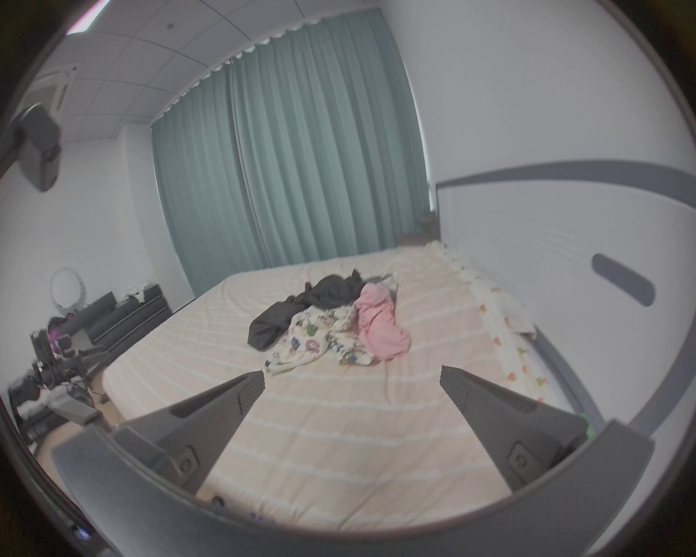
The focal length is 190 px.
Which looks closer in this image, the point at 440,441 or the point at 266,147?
the point at 440,441

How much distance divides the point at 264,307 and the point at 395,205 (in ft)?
4.525

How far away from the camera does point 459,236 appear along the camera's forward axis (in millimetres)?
926

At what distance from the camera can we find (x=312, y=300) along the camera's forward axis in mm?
678

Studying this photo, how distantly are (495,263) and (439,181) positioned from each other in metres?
0.865

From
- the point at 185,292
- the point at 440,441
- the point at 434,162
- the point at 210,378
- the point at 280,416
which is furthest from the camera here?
the point at 185,292

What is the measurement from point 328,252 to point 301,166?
2.798 ft

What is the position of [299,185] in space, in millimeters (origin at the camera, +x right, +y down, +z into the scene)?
(-439, -853, 1585)

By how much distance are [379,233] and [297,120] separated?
130.9 centimetres

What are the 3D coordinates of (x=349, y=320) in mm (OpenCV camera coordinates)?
(8, 132, 581)

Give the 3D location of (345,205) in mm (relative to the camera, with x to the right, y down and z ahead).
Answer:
(-20, -655, 1607)

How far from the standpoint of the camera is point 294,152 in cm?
147.9

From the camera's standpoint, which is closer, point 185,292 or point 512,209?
point 512,209

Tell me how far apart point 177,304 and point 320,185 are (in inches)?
103.32

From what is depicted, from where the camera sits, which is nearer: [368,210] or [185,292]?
[368,210]

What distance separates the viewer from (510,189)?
0.423 m

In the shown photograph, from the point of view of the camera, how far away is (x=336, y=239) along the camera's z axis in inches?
69.45

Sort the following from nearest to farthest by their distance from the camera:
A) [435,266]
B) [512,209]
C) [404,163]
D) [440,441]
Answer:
1. [440,441]
2. [512,209]
3. [435,266]
4. [404,163]

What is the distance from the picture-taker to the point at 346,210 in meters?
1.625

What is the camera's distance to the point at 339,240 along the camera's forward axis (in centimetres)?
176.4

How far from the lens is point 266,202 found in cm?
168.8

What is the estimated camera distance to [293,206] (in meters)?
1.698

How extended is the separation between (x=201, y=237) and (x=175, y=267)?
759 mm
